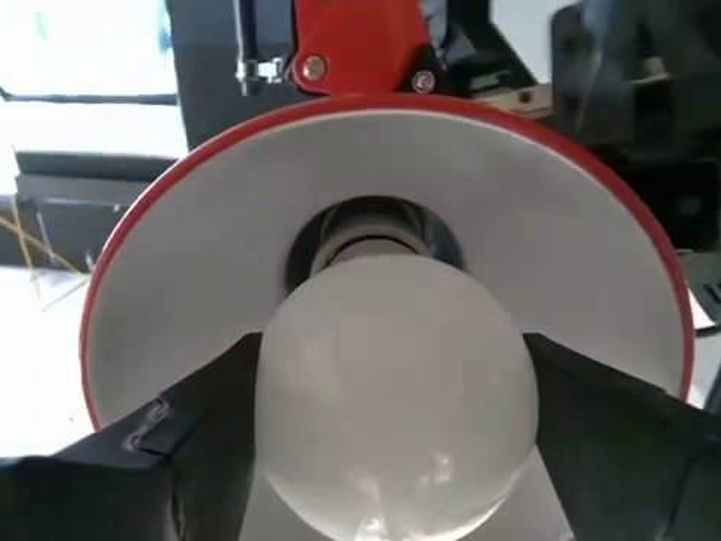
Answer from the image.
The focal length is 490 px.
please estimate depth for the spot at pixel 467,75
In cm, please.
Estimated at 23.0 cm.

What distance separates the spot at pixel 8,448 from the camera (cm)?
That's 242.9 cm.

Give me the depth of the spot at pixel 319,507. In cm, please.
Depth: 8.6 cm.

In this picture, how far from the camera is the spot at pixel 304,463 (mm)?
Looks like 85 mm.

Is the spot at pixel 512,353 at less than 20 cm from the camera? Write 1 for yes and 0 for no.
1

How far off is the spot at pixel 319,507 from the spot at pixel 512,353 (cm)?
roughly 4.5 cm

